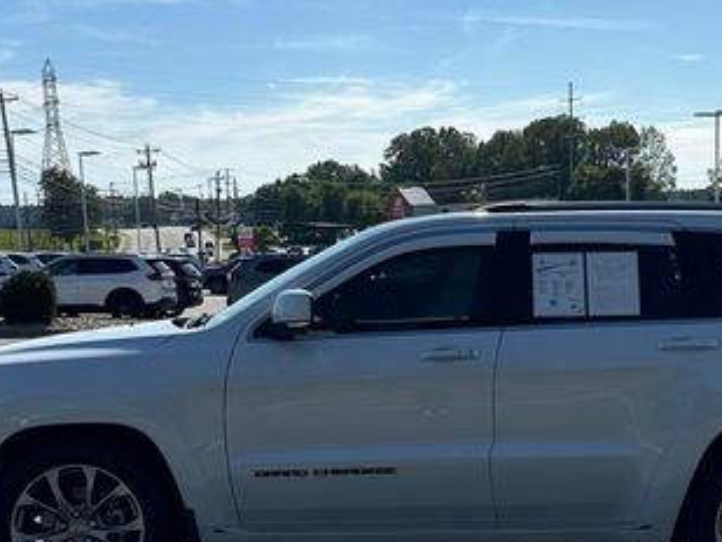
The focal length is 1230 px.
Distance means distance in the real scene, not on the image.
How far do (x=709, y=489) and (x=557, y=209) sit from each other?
4.95 ft

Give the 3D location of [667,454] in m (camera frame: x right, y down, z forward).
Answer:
(1.35, 0.81, 5.32)

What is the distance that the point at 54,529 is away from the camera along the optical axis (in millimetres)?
5642

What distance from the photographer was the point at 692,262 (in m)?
5.60

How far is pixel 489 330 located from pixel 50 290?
23.1 m

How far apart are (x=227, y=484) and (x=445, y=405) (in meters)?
1.03

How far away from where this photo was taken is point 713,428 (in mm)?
5317

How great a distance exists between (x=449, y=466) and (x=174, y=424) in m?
1.25

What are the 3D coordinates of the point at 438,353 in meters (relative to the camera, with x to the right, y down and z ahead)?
(0.34, 0.37, 5.47)

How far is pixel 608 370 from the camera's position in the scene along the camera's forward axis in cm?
538

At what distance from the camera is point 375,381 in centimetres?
547

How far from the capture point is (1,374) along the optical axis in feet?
18.7

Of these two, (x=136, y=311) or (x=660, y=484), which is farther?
(x=136, y=311)

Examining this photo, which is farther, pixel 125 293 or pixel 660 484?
pixel 125 293

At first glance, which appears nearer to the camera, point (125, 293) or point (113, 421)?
point (113, 421)

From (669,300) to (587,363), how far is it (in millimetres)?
507

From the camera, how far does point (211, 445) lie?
5.51 metres

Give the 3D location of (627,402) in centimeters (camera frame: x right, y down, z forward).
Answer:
(118, 58, 536)

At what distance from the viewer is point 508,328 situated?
218 inches

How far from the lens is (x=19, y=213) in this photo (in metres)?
78.4

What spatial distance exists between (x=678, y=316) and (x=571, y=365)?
559 mm
